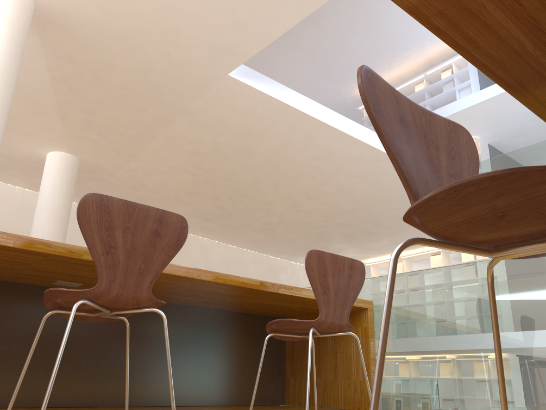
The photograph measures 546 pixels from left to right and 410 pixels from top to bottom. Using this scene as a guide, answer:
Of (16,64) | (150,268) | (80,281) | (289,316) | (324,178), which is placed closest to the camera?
(150,268)

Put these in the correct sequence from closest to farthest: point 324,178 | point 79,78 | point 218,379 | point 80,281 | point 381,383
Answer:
1. point 381,383
2. point 80,281
3. point 218,379
4. point 79,78
5. point 324,178

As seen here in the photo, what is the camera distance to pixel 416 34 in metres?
10.1

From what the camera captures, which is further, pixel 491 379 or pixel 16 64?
pixel 16 64

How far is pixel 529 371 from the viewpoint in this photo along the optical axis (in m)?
2.24

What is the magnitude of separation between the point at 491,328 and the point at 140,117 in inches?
181

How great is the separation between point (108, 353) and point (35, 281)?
1.79 feet

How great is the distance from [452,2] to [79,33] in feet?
14.9

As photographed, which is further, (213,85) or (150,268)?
(213,85)

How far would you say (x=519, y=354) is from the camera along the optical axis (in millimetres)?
2290

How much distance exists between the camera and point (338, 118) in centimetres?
587

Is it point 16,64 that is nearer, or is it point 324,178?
point 16,64

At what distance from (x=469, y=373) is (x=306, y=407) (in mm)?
1039

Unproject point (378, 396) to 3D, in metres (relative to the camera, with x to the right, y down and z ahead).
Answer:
(0.15, 0.26, 0.66)

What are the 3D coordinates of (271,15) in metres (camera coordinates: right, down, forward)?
(-0.01, -1.68, 4.29)

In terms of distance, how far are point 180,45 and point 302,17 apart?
1.19 metres

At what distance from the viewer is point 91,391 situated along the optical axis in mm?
2412

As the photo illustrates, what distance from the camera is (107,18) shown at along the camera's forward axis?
4259 millimetres

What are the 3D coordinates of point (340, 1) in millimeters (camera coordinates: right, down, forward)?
(1268, -3828, 9066)

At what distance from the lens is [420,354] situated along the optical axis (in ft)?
8.67

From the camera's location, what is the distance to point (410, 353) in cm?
269

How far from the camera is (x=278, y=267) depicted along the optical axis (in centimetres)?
1083

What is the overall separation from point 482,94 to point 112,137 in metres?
6.15
